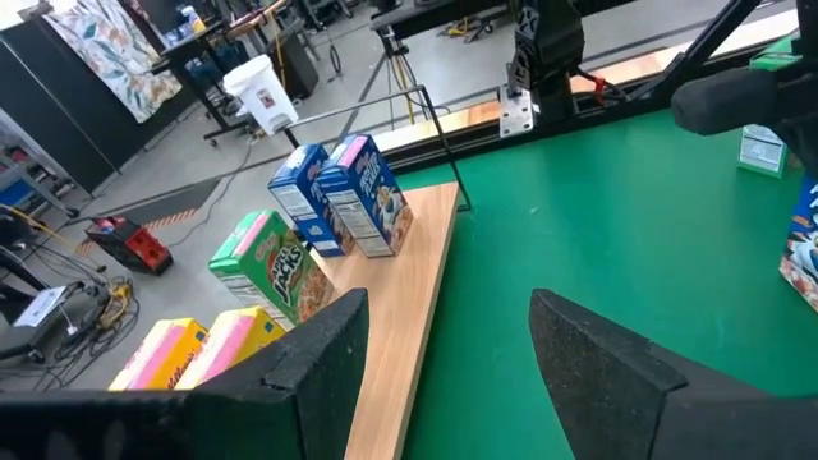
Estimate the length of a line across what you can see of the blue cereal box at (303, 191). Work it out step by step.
True size ≈ 13.1 cm
Edges: (292, 154), (324, 256)
Size in the image = √((324 - 292)² + (256 - 154)²) = 107 px
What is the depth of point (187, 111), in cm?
557.5
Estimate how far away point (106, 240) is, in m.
2.521
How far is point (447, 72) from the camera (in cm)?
328.8
